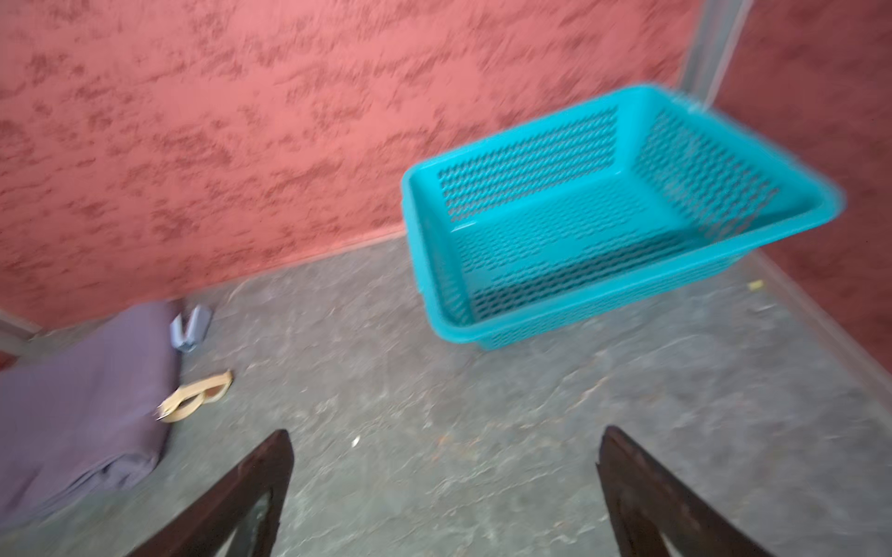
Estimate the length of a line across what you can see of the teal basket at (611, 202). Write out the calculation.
Actual size ~ 35.6 cm
Opposite edges: (414, 270), (772, 145)
Size in the image = sqrt((772 - 414)**2 + (270 - 145)**2) = 379 px
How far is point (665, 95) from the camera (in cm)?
37.8
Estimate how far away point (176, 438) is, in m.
0.385
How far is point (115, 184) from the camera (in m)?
0.417
